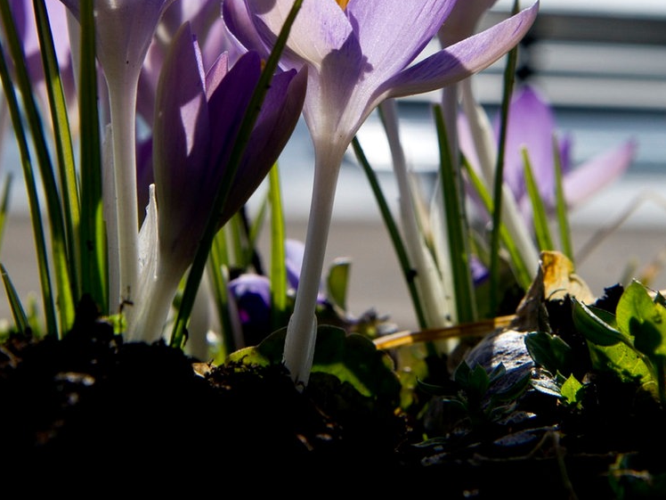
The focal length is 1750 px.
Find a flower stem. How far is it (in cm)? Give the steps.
Position in the image: (312, 263)
Opposite edges: (297, 383), (331, 143)
Size in the image = sqrt((331 - 297)^2 + (383 - 143)^2) = 242 px
True size: about 4.2 cm
Distance = focal length * true size / size in the image = 1750 * 4.2 / 242 = 30.4 cm
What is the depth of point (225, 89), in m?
0.303
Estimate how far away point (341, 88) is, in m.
0.295
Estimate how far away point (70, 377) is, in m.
0.266
